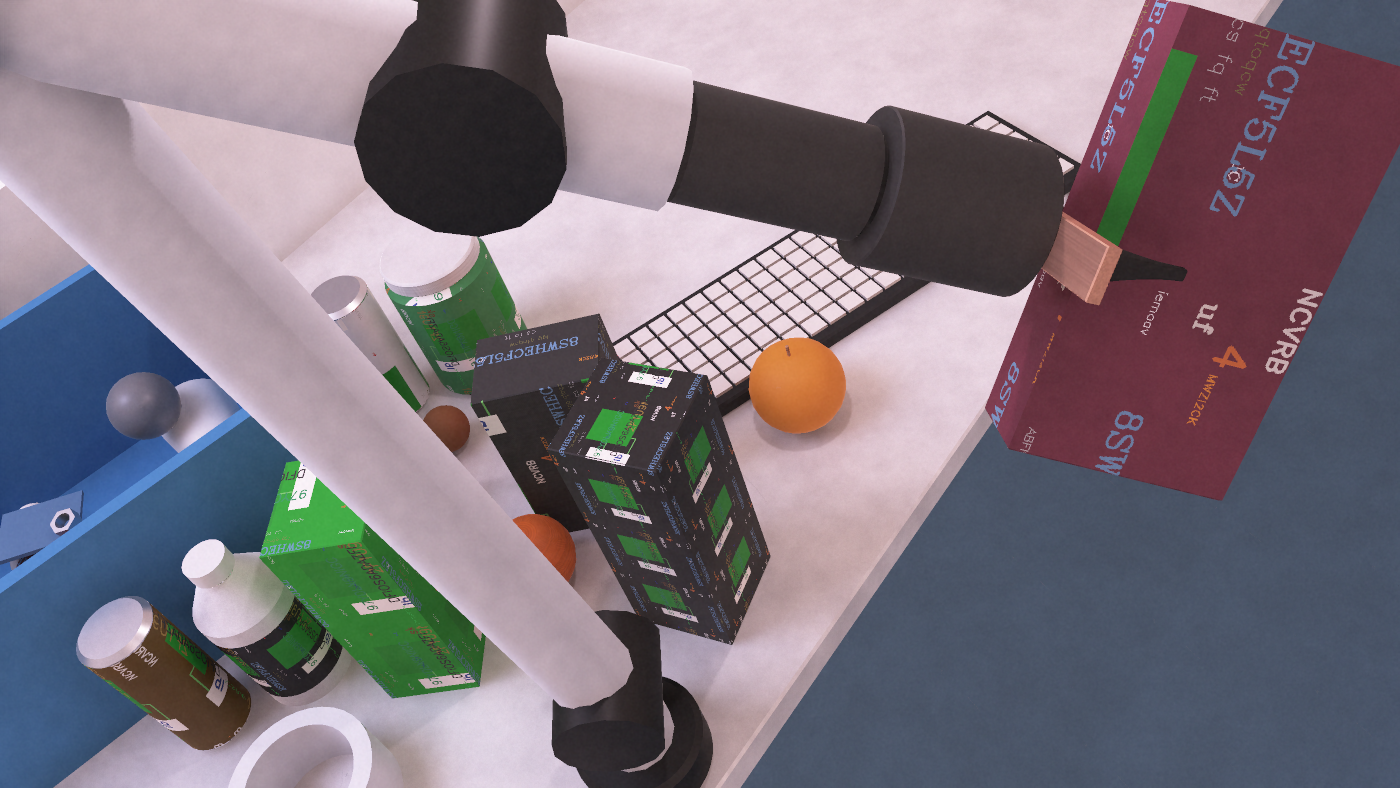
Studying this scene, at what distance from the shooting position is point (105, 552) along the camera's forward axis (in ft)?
2.560

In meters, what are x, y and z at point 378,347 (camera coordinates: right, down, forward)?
(-0.265, -0.038, 0.950)

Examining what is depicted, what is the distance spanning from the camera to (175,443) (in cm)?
98.5

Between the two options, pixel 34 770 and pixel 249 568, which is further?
pixel 34 770

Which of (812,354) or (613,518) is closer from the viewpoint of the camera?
(613,518)

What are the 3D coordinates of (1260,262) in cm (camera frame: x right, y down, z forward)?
(21.1, -5.0, 43.4)

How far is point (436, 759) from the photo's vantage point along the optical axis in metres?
0.785

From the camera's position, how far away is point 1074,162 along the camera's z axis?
3.290 ft

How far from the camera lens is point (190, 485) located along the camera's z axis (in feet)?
2.617

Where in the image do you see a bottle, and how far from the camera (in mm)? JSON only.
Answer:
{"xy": [262, 625], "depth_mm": 772}

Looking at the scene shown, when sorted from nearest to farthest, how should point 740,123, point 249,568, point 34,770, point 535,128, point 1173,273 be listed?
point 535,128 < point 740,123 < point 1173,273 < point 249,568 < point 34,770

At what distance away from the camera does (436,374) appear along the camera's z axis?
1014mm

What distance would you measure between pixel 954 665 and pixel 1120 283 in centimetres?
104.6

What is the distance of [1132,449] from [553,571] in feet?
0.954

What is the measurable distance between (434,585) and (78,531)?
0.356m

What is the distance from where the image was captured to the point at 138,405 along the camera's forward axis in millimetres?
936

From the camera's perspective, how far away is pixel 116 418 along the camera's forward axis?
0.940m

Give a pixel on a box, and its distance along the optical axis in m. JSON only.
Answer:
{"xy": [368, 593], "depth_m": 0.721}

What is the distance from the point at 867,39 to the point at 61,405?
861mm
